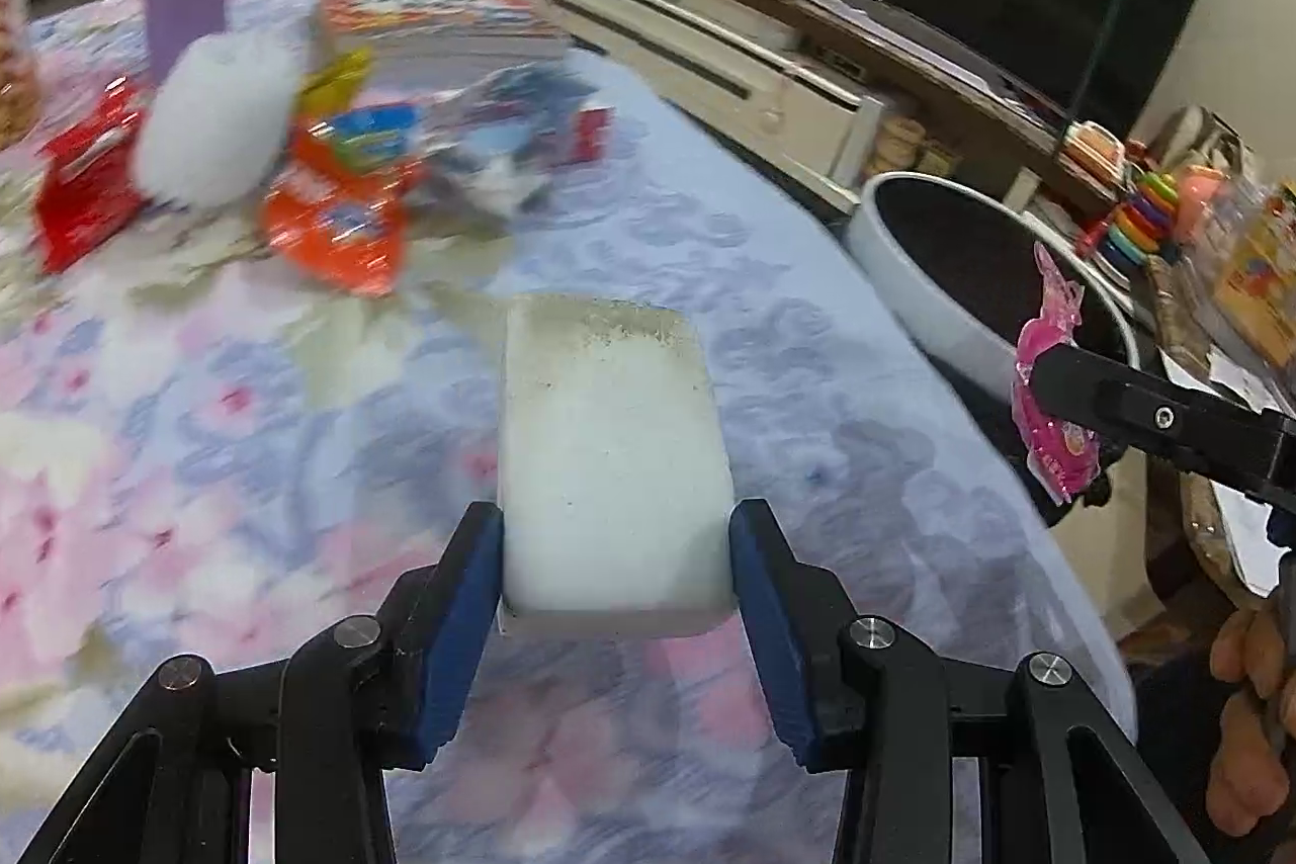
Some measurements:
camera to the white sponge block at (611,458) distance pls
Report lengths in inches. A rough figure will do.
The camera sees the white sponge block at (611,458) at a depth of 5 inches.
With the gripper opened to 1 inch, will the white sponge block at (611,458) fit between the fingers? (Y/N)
N.
